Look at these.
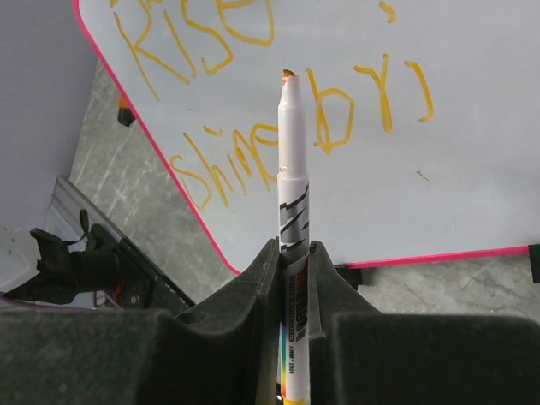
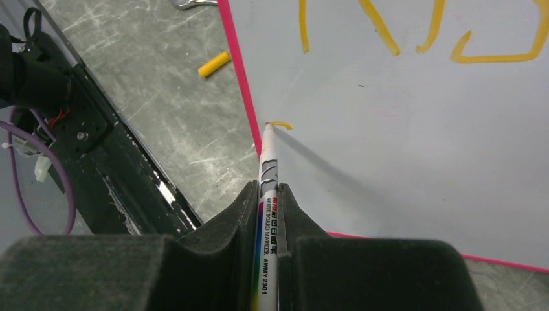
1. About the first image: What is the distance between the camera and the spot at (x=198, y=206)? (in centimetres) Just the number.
38.1
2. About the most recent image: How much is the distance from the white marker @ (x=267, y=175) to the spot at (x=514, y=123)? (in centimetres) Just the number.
12.9
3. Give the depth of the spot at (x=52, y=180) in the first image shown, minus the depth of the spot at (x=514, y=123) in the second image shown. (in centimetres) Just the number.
64.7
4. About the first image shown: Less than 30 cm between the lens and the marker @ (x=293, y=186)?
Yes
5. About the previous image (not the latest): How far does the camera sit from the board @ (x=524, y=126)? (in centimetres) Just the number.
19.4
